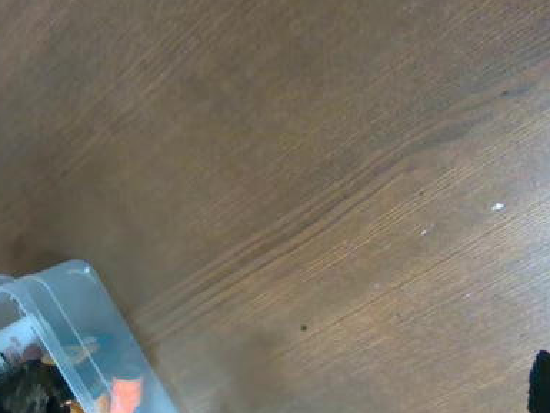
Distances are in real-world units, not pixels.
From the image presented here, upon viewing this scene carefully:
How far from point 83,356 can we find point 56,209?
0.144 metres

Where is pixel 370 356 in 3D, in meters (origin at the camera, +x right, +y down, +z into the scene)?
(0.081, 0.127, 0.388)

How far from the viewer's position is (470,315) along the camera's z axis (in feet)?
1.193

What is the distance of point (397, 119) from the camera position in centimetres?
34.8

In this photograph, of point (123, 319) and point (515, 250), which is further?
point (123, 319)

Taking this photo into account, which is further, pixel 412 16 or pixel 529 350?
pixel 529 350

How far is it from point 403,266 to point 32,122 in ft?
1.139

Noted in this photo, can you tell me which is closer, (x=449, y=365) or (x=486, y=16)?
(x=486, y=16)

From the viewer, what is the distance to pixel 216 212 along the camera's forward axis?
1.290 ft

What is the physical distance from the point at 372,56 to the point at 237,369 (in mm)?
289

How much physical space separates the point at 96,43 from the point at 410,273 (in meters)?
0.320

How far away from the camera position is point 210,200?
39.3 centimetres

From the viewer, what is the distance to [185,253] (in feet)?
1.335

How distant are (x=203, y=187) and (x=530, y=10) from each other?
0.273m

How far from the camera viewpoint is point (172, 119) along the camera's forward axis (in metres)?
0.386

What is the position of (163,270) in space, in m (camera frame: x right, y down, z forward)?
(-0.100, 0.058, 0.415)

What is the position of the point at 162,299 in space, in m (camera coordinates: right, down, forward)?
(-0.103, 0.085, 0.421)

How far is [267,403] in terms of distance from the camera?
418mm

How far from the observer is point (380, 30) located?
33.9 cm

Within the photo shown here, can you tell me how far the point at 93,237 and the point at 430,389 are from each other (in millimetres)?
324

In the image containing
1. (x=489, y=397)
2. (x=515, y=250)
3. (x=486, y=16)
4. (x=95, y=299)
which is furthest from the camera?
(x=95, y=299)

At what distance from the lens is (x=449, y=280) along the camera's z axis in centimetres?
36.2

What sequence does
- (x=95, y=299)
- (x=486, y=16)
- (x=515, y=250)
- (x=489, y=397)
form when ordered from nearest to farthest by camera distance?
1. (x=486, y=16)
2. (x=515, y=250)
3. (x=489, y=397)
4. (x=95, y=299)
